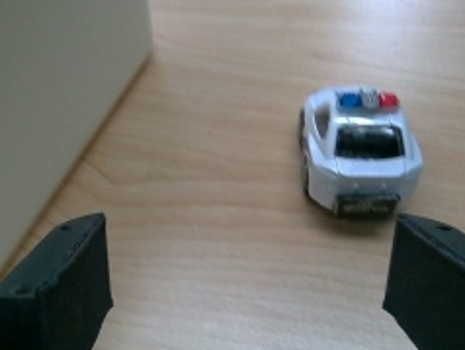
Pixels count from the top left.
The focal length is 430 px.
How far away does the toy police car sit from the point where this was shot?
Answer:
approx. 150 millimetres
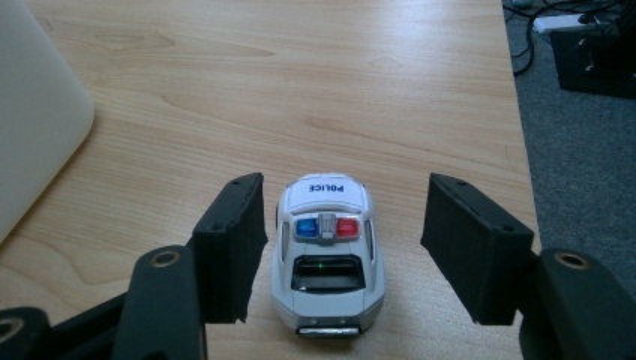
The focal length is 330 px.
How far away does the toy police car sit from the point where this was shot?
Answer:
approx. 108 millimetres
